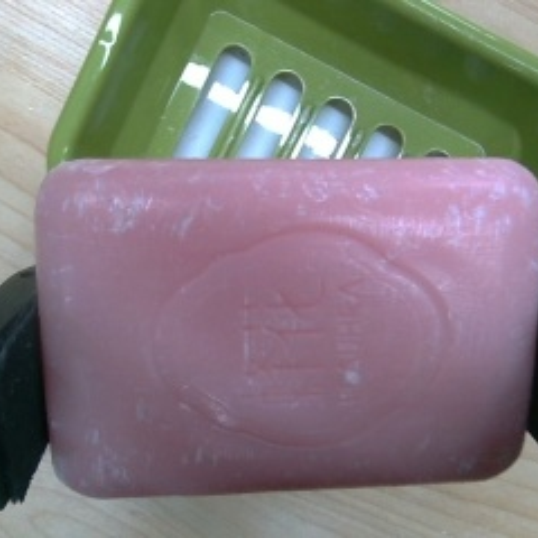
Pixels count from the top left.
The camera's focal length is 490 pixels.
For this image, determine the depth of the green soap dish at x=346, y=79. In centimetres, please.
15.0
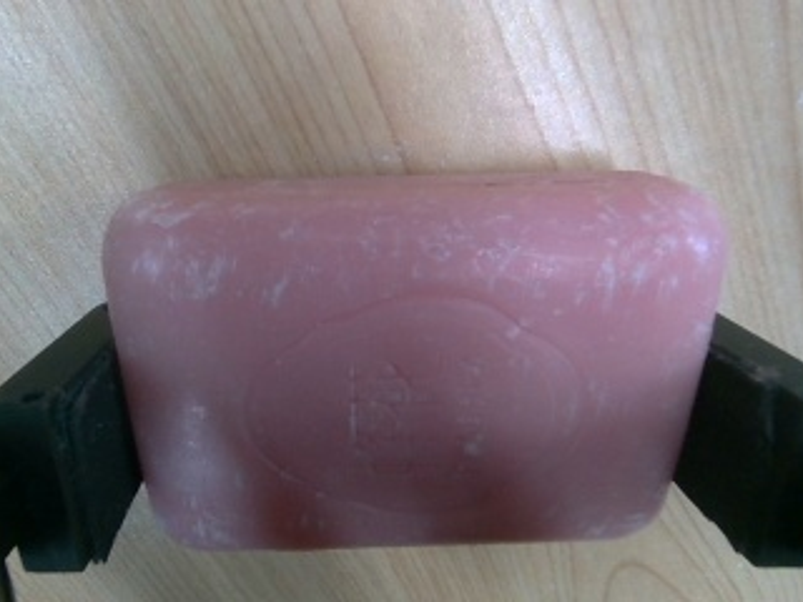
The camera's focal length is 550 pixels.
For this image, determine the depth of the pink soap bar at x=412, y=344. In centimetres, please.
6.3
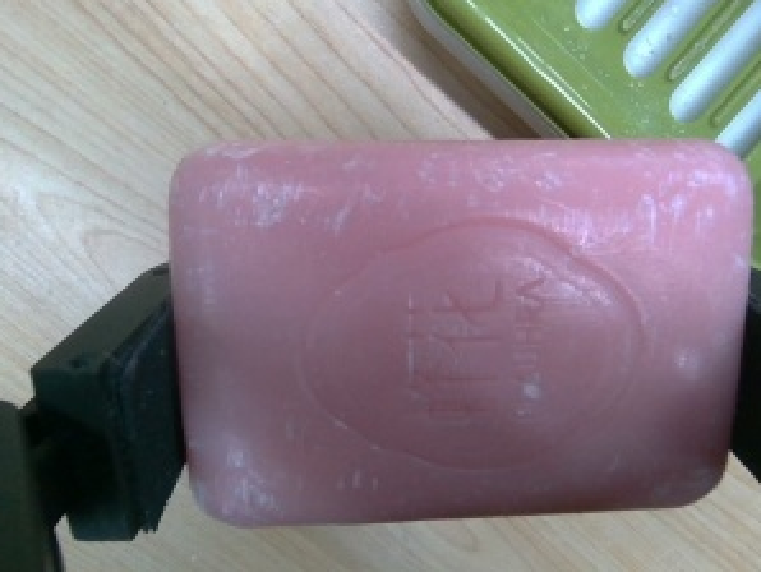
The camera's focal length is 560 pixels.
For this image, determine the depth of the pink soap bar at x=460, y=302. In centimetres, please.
6.5
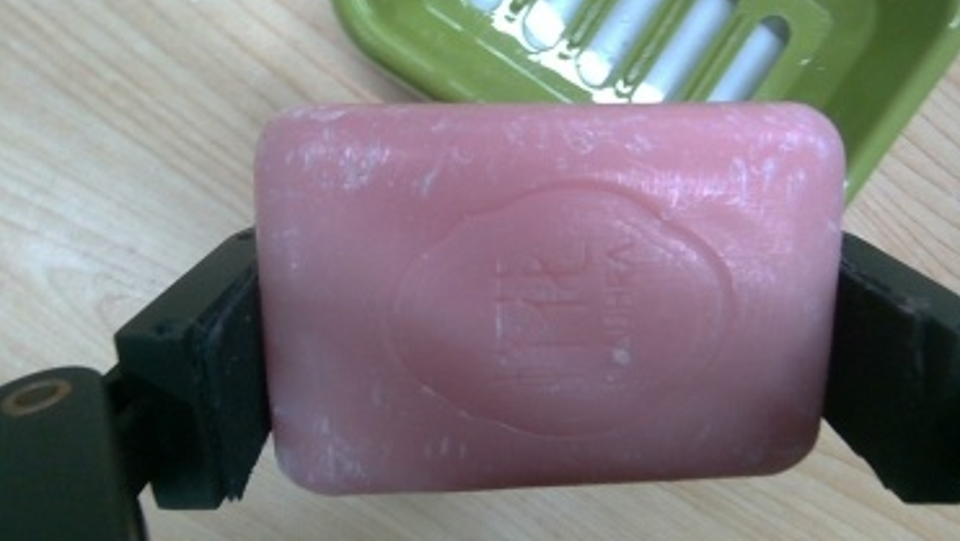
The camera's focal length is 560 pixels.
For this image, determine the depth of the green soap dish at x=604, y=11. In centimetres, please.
15.0
